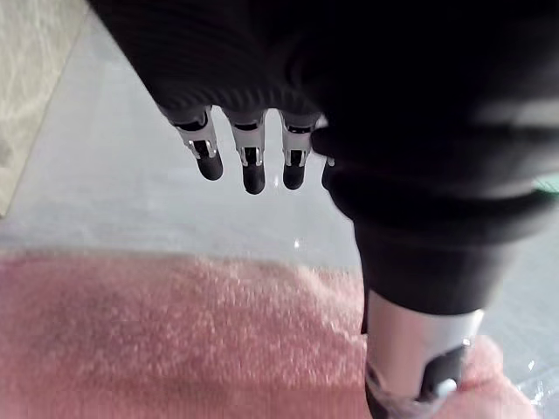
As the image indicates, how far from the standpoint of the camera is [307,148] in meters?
0.148

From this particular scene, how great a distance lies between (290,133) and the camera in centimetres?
13.8

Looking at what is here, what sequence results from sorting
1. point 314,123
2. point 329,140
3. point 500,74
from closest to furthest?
point 500,74 < point 329,140 < point 314,123

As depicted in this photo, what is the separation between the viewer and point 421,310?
65mm

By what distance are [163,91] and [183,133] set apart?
36 mm

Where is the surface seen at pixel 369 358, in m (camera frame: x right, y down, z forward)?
(0.027, 0.046, 0.087)

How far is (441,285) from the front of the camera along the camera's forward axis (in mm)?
61

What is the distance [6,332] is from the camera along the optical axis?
128mm

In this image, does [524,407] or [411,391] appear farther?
[524,407]

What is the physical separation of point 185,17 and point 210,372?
13.5cm

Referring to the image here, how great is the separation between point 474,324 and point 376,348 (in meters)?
0.028

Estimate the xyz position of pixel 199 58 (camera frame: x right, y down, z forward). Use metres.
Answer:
(-0.022, -0.041, 0.068)

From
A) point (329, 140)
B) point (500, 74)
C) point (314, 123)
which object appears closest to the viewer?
point (500, 74)

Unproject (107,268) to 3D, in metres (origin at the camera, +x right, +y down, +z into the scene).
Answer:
(-0.101, 0.028, 0.149)

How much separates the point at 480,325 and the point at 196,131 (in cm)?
22.2

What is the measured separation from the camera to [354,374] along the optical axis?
13.5cm

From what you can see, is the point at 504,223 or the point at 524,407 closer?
the point at 504,223

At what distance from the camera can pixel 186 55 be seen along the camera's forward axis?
6.8 cm

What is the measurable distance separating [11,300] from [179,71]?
0.150 meters

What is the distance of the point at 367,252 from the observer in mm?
69

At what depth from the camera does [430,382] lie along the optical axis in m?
0.080

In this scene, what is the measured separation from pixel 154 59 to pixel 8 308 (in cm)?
14.9

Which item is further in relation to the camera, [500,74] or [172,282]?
[172,282]
